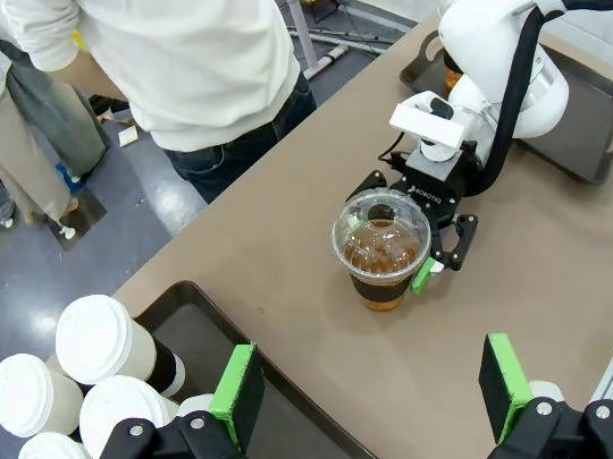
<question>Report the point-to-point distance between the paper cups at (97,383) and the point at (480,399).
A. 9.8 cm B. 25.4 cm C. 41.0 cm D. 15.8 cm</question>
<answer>C. 41.0 cm</answer>
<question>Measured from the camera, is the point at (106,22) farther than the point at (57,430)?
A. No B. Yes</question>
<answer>B. Yes</answer>
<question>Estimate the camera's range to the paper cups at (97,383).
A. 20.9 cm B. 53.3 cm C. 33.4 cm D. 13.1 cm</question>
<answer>C. 33.4 cm</answer>
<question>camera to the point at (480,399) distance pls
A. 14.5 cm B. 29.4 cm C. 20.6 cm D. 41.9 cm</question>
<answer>D. 41.9 cm</answer>
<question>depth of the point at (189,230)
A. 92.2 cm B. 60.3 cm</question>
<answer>B. 60.3 cm</answer>
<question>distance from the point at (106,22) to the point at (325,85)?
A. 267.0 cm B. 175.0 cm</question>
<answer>B. 175.0 cm</answer>
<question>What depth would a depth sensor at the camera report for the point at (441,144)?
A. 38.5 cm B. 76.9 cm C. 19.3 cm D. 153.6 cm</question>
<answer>A. 38.5 cm</answer>
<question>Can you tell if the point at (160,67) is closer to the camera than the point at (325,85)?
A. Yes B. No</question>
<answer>A. Yes</answer>
